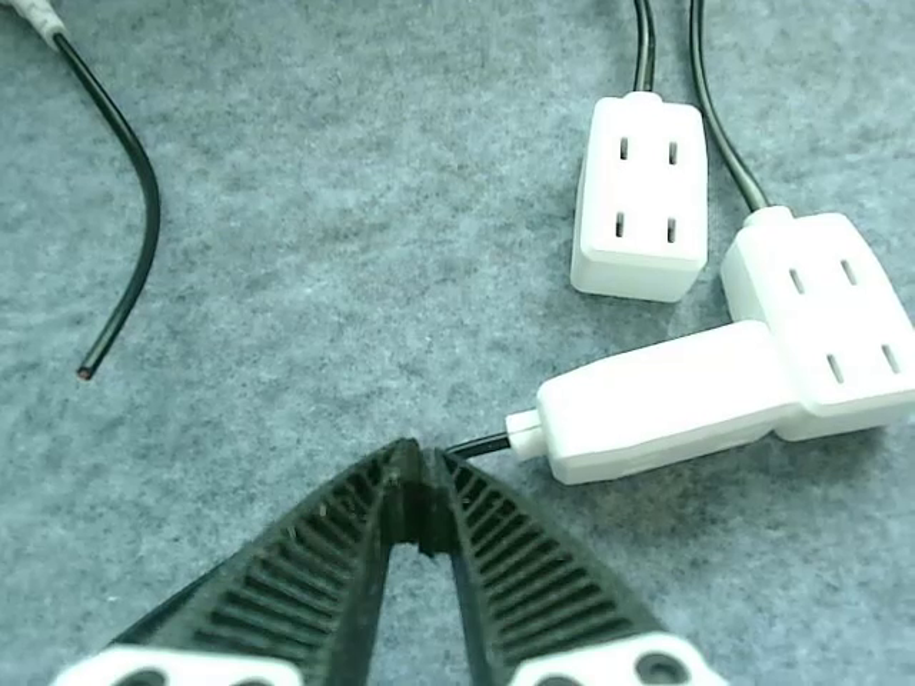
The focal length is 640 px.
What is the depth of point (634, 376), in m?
0.131
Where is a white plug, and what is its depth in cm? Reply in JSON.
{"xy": [639, 246], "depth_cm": 14.9}
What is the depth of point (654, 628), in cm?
8.0
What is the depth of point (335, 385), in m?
0.161
